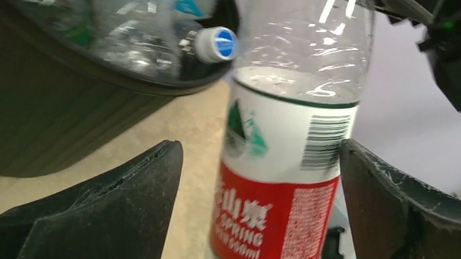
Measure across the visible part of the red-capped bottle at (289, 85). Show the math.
Physical size ≈ 5.6 cm
Edges: (232, 75), (359, 99)
Apparent size = √((359 − 232)² + (99 − 75)²) = 129 px
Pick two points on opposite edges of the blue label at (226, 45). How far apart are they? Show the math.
Physical size ≈ 2.5 cm
Edges: (222, 29), (230, 57)
Apparent size = √((230 − 222)² + (57 − 29)²) = 29 px
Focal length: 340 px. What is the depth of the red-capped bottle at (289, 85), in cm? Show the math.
Depth = focal length × physical size / apparent size = 340 × 5.6 / 129 = 14.8 cm
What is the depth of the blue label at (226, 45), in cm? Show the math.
Depth = focal length × physical size / apparent size = 340 × 2.5 / 29 = 29.3 cm
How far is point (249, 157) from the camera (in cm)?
14.3
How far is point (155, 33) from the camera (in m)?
0.248
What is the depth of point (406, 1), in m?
0.156
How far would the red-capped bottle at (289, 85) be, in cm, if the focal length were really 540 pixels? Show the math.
Depth = focal length × physical size / apparent size = 540 × 5.6 / 129 = 23.4 cm
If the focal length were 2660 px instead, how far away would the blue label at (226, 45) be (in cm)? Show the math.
Depth = focal length × physical size / apparent size = 2660 × 2.5 / 29 = 229.3 cm
